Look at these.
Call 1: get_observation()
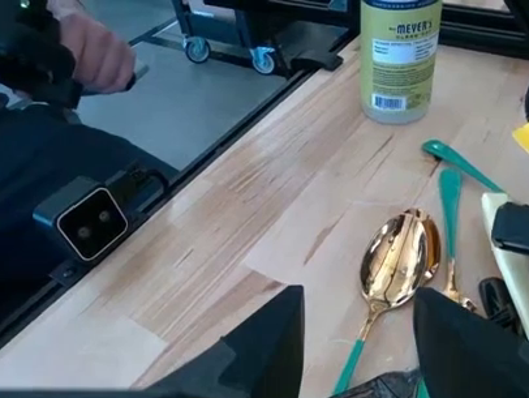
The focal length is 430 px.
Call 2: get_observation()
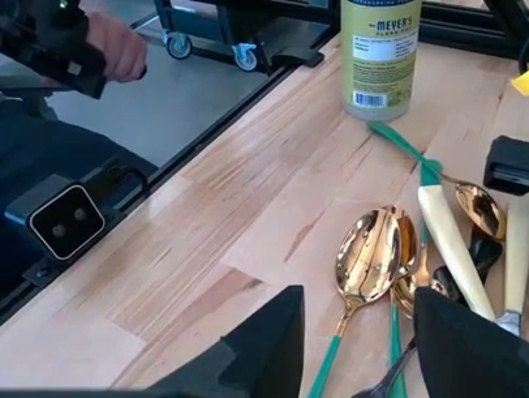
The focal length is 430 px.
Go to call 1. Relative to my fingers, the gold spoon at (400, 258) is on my right.
